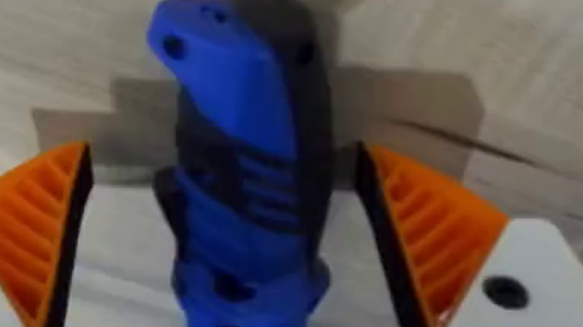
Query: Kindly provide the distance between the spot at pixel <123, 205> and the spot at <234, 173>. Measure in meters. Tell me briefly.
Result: Around 0.066 metres, point to point.
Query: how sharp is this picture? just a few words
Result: blurry and low-res
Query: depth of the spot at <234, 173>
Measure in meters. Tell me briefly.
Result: Looks like 0.180 metres.
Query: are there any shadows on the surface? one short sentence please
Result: yes, there are shadows on the surface.
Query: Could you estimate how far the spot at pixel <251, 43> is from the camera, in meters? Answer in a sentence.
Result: It's 0.168 metres away.
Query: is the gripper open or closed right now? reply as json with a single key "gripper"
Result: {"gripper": "open"}
